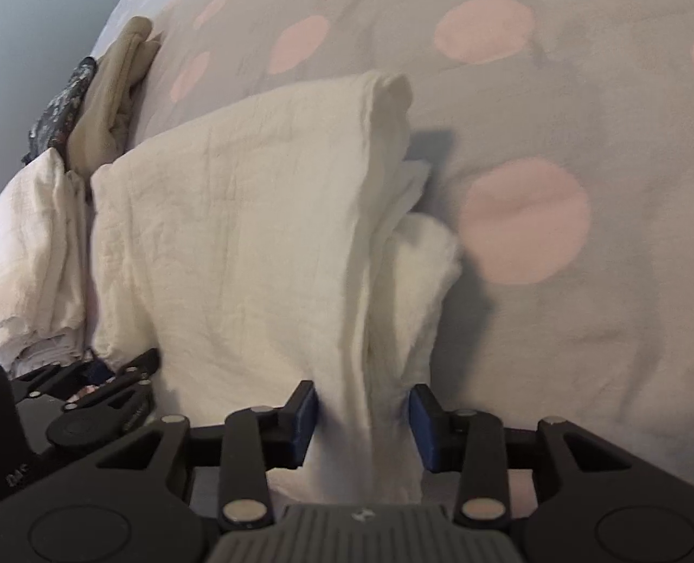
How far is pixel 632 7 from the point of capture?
0.169m

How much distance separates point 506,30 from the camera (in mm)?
215

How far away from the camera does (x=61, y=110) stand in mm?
449

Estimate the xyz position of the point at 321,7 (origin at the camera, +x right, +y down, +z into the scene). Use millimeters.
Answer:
(-27, -262, 318)

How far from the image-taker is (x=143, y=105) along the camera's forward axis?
46.6cm

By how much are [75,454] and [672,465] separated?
0.305m

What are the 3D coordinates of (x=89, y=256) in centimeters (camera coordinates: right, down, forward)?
(-33.5, -3.5, 44.5)

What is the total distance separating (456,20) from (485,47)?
0.039 metres

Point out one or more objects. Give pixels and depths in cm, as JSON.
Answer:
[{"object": "bed", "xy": [616, 160], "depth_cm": 16.7}]

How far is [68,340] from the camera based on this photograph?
0.383 m

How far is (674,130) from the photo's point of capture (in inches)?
5.91

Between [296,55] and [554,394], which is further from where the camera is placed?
[296,55]

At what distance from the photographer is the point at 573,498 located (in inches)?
2.03

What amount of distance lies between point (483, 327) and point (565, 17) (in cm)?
21.4

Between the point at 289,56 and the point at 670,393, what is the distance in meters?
0.372

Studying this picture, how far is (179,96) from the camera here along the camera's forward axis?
16.13 inches

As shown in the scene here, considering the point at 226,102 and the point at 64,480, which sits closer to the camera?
the point at 64,480

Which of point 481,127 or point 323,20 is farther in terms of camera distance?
point 323,20
